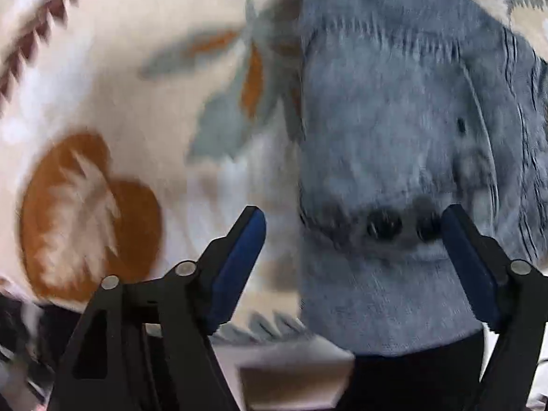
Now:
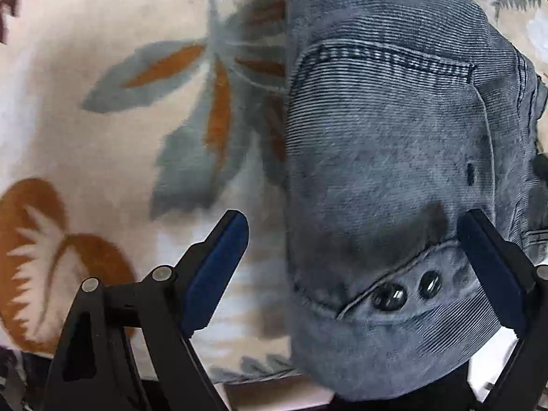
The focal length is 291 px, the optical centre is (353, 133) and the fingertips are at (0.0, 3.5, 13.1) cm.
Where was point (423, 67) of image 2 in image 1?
[408, 40]
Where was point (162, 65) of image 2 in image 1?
[204, 45]
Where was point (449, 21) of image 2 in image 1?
[436, 6]
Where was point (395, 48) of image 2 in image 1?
[383, 24]
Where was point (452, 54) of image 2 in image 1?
[436, 30]
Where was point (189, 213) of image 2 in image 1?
[219, 163]
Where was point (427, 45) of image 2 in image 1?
[413, 23]
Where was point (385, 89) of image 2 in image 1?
[376, 58]
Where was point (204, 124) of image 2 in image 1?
[239, 92]
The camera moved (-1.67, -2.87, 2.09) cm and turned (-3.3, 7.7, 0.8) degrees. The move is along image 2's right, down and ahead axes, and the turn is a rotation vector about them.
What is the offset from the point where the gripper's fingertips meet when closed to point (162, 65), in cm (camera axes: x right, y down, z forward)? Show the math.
Same point in image 1: (204, 45)
Lens distortion: too large to triangulate
Estimated depth ~ 12.5 cm
Right of the camera ~ -9.9 cm
Down from the camera ~ -3.5 cm
Offset = (right, down, depth) - fingertips = (-9.9, -3.5, 12.5) - (0.0, 3.5, 13.1) = (-9.9, -7.0, -0.6) cm
Between the fingers? no
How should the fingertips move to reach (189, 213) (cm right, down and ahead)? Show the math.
Same point in image 1: (219, 163)
Lens distortion: too large to triangulate
Estimated depth ~ 12.3 cm
Right of the camera ~ -8.0 cm
Down from the camera ~ 3.9 cm
Offset = (right, down, depth) - fingertips = (-8.0, 3.9, 12.3) - (0.0, 3.5, 13.1) = (-8.0, 0.4, -0.8) cm
Between the fingers? no
